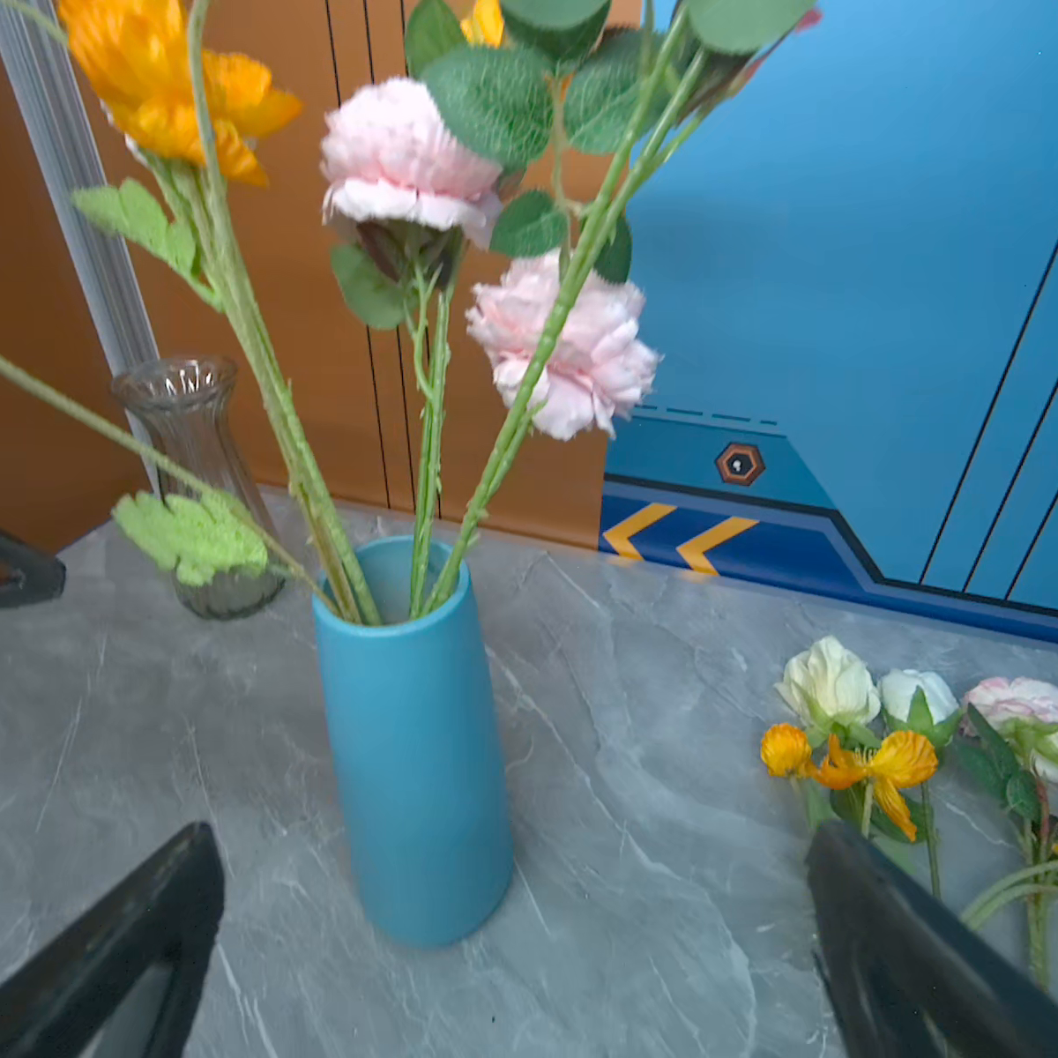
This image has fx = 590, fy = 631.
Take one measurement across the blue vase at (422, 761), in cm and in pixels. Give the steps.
True size ≈ 8.2 cm
Opposite edges: (336, 776), (500, 748)
Size in the image = √((500 - 336)² + (776 - 748)²) = 166 px
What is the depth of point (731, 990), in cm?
32.6
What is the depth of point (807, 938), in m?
0.35
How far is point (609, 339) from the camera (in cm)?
21.3
